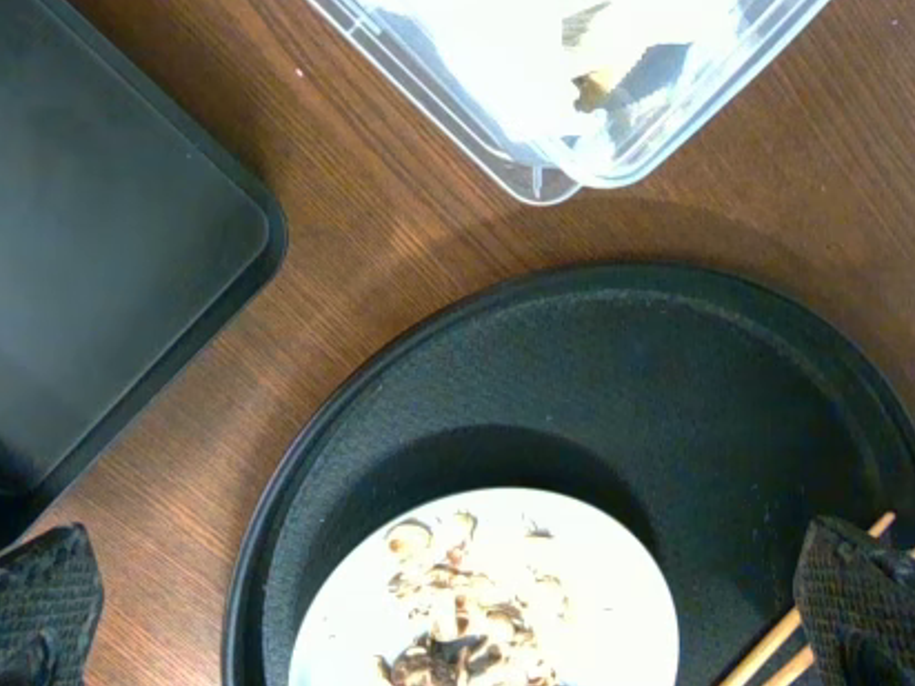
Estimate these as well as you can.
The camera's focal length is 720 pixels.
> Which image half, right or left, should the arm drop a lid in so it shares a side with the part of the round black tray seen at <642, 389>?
Right.
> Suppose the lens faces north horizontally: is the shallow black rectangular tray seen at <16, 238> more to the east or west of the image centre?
West.
